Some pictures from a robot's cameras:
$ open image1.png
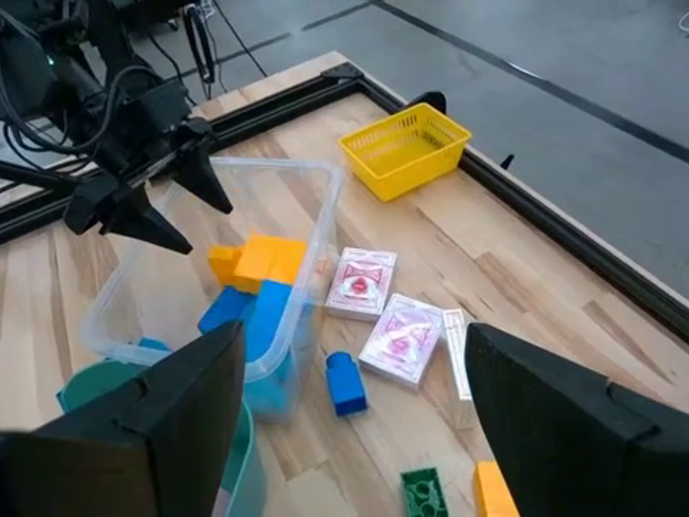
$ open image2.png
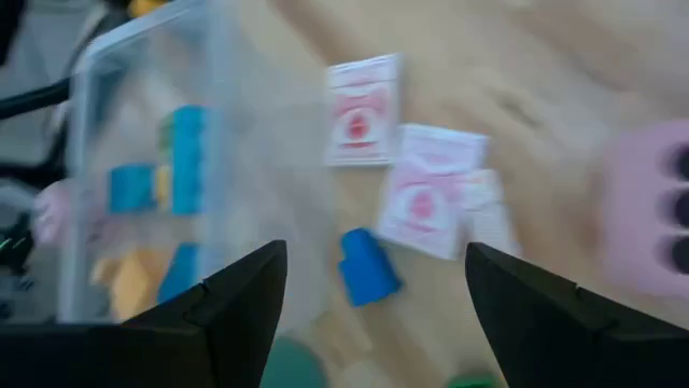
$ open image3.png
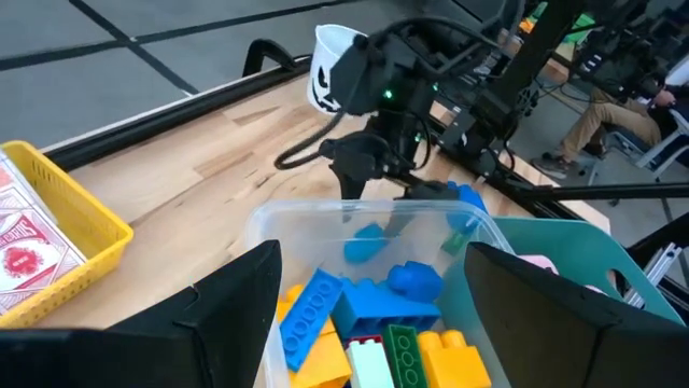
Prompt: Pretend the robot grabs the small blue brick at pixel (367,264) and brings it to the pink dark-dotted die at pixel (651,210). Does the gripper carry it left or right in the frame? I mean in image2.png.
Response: right

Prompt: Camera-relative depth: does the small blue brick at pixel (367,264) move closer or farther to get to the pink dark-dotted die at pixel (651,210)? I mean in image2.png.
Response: closer

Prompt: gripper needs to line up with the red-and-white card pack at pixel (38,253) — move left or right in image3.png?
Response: left

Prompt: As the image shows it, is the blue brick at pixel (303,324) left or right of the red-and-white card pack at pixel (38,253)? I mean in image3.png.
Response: right

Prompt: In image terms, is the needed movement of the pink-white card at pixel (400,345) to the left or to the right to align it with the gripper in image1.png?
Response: left

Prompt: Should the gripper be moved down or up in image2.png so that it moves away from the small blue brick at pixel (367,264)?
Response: up

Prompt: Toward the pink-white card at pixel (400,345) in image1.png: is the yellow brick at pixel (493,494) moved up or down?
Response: up

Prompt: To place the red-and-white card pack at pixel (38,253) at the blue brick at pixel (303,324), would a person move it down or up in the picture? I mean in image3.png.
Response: down

